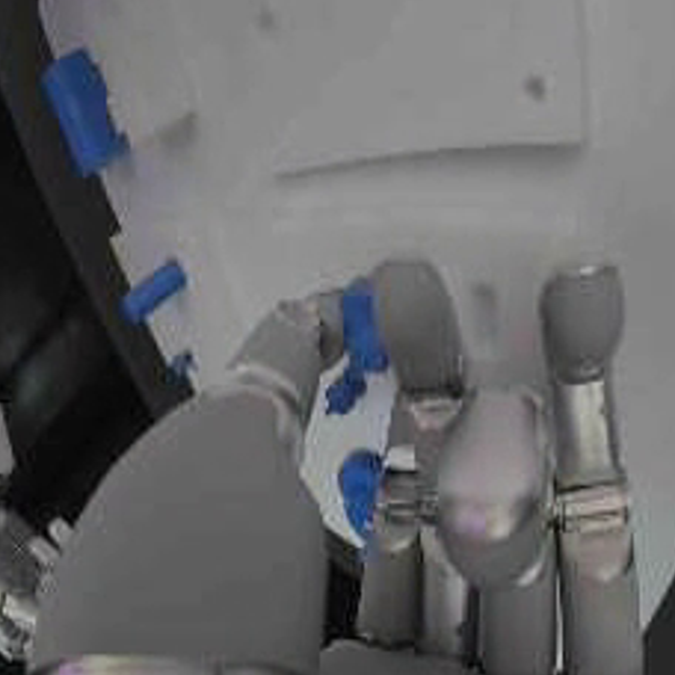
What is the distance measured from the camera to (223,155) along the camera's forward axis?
162 millimetres

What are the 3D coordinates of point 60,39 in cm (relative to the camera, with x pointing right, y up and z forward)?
(-18.6, 17.0, 21.7)

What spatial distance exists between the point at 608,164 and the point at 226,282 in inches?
6.69

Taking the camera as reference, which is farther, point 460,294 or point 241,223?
point 241,223

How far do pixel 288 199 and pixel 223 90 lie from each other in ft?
0.143

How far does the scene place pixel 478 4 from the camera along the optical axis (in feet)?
0.263

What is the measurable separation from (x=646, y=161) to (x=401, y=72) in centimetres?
6.3

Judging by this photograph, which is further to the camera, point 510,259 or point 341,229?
point 341,229

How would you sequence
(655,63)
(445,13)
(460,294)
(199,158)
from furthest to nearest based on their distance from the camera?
(199,158) > (460,294) > (445,13) > (655,63)

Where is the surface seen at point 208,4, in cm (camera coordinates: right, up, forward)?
(-4.7, 10.0, 13.0)

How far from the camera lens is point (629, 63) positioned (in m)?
0.069

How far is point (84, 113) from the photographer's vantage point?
19.4 centimetres

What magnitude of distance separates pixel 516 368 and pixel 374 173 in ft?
0.211

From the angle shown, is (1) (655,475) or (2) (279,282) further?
(2) (279,282)

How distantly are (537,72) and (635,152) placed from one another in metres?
0.027

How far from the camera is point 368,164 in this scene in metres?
0.123

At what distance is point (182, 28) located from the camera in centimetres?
14.3

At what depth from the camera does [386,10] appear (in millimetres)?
94

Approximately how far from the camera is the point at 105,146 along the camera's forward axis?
20.3cm

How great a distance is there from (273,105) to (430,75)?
59 mm

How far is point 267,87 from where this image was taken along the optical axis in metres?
0.131

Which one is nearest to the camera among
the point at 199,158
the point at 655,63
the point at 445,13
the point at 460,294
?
the point at 655,63

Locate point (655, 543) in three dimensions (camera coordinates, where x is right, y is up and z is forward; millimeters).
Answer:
(116, -56, 111)
